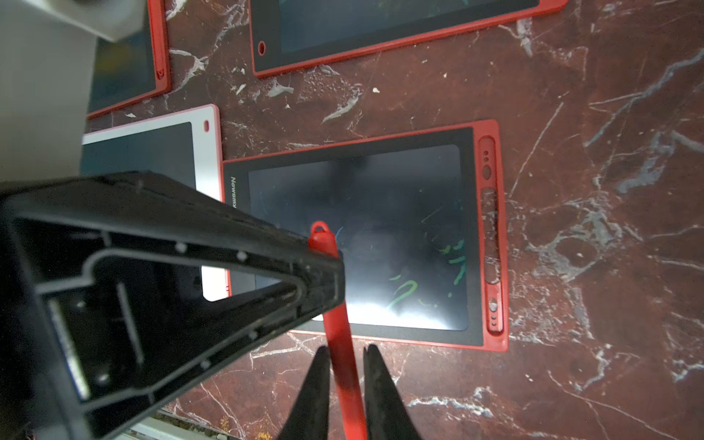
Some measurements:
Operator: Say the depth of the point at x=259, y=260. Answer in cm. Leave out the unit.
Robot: 7.5
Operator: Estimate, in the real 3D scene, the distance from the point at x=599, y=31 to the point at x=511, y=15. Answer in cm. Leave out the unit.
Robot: 5.0
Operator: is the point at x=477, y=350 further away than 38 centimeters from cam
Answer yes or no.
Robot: No
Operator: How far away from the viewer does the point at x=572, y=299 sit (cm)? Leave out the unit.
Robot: 15.6
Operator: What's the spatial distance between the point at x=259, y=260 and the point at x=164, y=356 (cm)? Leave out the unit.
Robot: 4.3
